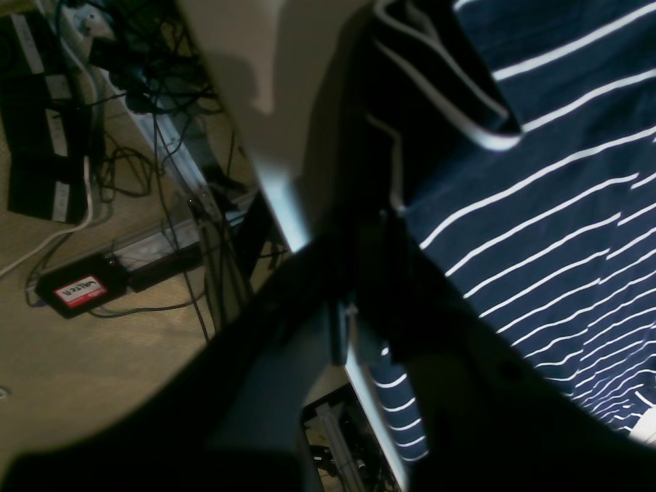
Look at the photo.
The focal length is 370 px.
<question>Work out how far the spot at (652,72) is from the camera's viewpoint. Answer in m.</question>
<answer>0.147 meters.</answer>
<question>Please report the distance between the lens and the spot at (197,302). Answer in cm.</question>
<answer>104.8 centimeters.</answer>
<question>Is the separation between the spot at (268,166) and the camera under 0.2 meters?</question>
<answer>Yes.</answer>
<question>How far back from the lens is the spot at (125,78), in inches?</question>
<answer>25.5 inches.</answer>
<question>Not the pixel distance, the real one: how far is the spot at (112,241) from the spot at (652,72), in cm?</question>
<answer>93.1 centimeters.</answer>
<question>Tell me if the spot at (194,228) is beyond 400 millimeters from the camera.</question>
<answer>Yes.</answer>
